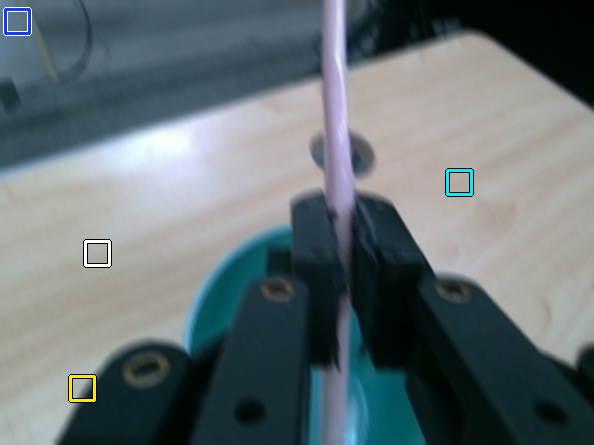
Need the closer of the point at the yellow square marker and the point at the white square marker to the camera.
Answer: the point at the yellow square marker
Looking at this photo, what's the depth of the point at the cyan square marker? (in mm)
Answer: approx. 306 mm
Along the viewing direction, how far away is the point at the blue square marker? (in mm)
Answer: approx. 1442 mm
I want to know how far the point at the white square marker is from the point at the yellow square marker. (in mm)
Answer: approx. 76 mm
